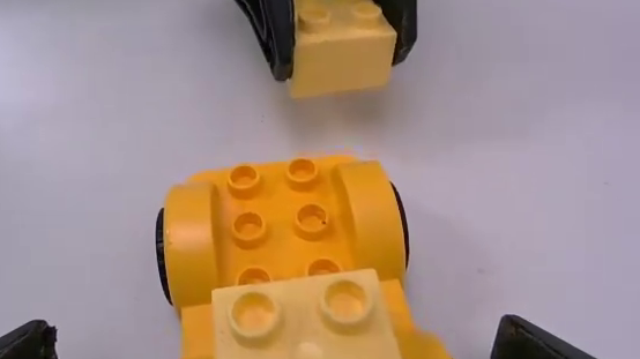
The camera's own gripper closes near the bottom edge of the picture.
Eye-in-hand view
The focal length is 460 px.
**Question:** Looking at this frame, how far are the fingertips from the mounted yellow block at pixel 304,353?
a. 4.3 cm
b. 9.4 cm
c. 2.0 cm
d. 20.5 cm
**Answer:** c

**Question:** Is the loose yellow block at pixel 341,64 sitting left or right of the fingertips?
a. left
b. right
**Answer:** b

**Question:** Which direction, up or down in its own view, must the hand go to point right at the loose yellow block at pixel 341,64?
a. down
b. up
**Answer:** b

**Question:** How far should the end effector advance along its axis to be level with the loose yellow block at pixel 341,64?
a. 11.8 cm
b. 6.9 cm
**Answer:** b

